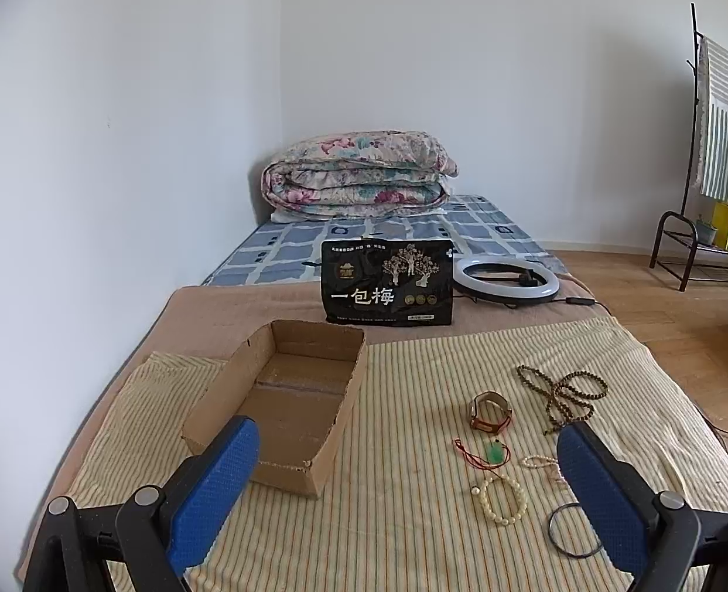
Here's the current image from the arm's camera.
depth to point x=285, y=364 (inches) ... 21.6
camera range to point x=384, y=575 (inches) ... 10.2
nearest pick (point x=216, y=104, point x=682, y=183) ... point x=216, y=104
